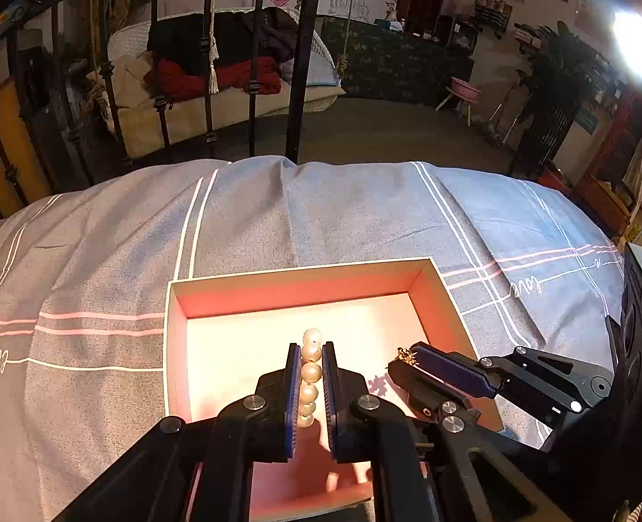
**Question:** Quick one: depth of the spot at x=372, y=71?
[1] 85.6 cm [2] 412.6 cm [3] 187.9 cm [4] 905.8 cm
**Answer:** 3

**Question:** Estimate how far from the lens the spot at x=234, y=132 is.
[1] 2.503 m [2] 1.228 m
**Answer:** 2

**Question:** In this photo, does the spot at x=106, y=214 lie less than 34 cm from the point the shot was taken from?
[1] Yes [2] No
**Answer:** 1

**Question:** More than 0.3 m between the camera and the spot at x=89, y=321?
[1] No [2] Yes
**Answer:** 1

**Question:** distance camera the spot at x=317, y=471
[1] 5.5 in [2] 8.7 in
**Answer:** 1

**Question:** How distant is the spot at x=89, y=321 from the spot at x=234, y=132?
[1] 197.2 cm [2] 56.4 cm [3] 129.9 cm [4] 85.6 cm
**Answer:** 3

